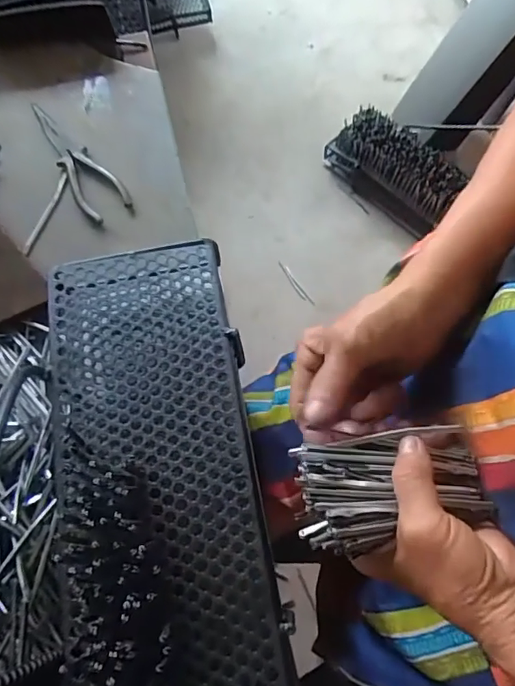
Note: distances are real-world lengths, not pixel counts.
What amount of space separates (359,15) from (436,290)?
4.456 ft

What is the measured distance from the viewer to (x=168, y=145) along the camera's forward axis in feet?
1.914

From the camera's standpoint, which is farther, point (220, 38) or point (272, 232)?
point (220, 38)

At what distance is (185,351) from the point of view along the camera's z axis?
412 millimetres

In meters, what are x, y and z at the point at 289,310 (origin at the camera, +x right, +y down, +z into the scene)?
(0.066, -0.066, 1.050)

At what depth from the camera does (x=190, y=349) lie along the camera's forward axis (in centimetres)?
41.2

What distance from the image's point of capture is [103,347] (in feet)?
1.366

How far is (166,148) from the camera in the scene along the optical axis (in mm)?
581

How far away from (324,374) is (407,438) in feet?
0.210

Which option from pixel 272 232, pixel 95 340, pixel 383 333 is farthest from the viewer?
pixel 272 232

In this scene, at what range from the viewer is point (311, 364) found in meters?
0.350

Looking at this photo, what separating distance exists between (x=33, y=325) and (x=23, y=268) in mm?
63

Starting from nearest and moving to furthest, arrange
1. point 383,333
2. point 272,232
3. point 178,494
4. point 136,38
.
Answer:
1. point 383,333
2. point 178,494
3. point 136,38
4. point 272,232

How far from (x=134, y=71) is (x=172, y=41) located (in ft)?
2.719

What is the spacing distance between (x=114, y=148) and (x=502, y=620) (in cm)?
55.9

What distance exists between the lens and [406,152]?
1062mm

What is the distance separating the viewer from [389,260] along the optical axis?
1.080 m

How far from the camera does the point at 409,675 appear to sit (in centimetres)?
41.0

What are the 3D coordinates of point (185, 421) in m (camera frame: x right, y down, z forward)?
(-0.055, 0.060, 0.390)

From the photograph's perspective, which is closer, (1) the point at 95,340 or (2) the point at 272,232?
(1) the point at 95,340

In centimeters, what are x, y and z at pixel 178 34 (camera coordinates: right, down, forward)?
(-20.2, -79.0, 130.9)

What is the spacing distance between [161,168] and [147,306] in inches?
8.54

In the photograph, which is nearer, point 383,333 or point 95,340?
point 383,333
